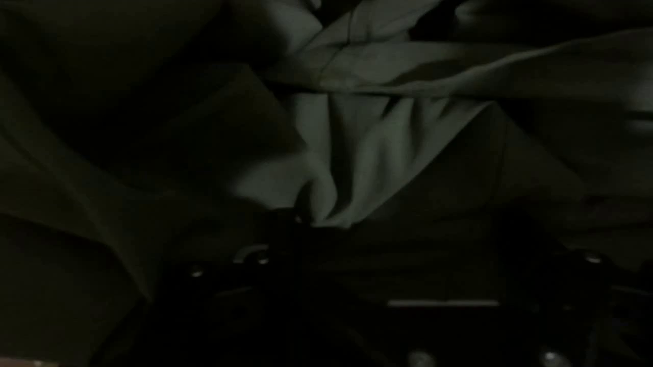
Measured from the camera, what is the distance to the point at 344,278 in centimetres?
14.8

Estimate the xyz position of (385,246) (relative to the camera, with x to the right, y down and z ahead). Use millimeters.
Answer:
(23, 25, 152)

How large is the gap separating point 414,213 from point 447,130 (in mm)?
35

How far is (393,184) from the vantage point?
147 millimetres

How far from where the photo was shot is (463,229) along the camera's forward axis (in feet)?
0.50

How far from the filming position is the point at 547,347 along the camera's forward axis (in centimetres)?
7.1

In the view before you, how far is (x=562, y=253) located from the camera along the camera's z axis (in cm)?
12.3

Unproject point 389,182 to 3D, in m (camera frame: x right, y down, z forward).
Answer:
(0.024, -0.001, 0.147)

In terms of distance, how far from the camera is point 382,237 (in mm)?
153

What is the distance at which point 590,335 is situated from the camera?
0.248 ft

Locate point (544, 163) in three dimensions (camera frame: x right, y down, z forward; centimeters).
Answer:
(8.2, -0.8, 14.3)

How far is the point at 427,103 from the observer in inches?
5.77

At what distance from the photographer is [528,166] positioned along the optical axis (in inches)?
5.66
